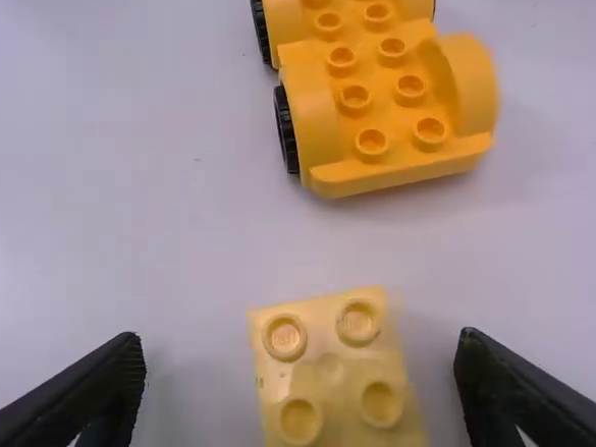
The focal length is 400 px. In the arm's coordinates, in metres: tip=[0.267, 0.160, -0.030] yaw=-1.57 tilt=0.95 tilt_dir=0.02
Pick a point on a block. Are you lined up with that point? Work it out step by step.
Block: pixel (333, 386)
Going straight down, the gripper lands at: (298, 353)
Gap right in the picture: about 0.008 m
Gap up in the picture: about -0.007 m
Picture right, in the arm's axes = (cos(yaw), sin(yaw)) = (cos(-1.57), sin(-1.57)) = (0.001, -1.000)
Picture up, in the arm's axes = (-sin(yaw), cos(yaw)) = (1.000, 0.001)
Move = gap right * picture right + gap up * picture up = 0.008 * (0.001, -1.000) + (-0.007) * (1.000, 0.001) = (-0.007, -0.008) m
Target = tip + move = (0.267, 0.160) + (-0.007, -0.008) = (0.260, 0.152) m
Length of the move = sqrt((-0.007)^2 + (-0.008)^2) = 0.011 m
Lined up (within 0.02 m)? 0.011 < 0.02, so yes
